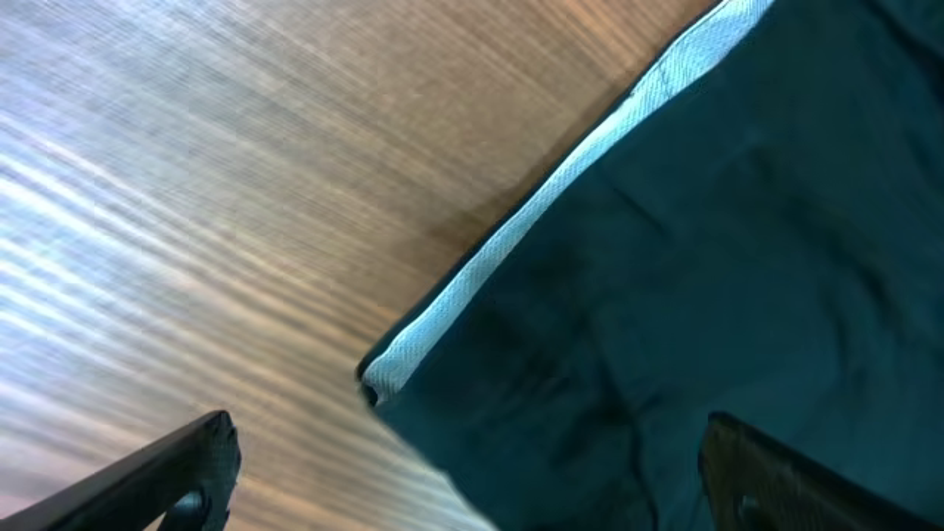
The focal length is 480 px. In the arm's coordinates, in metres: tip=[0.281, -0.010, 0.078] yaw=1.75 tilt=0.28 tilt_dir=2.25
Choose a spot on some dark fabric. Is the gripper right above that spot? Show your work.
Dark fabric: at (719, 285)
Where the gripper would land: (410, 280)
Offset right in the image ≈ 0.139 m
Offset up in the image ≈ -0.013 m
Image right, in the arm's axes = (cos(yaw), sin(yaw)) = (cos(1.75), sin(1.75)) = (-0.178, 0.984)
Image up, in the arm's axes = (-sin(yaw), cos(yaw)) = (-0.984, -0.178)
Move = offset right × image right + offset up × image up = 0.139 × (-0.178, 0.984) + (-0.013) × (-0.984, -0.178) = (-0.012, 0.139) m
New position = tip + move = (0.281, -0.010) + (-0.012, 0.139) = (0.269, 0.129) m
Length of the move = √((-0.012)² + 0.139²) = 0.140 m
Lined up (within 0.02 m)? 0.140 ≥ 0.02, so no
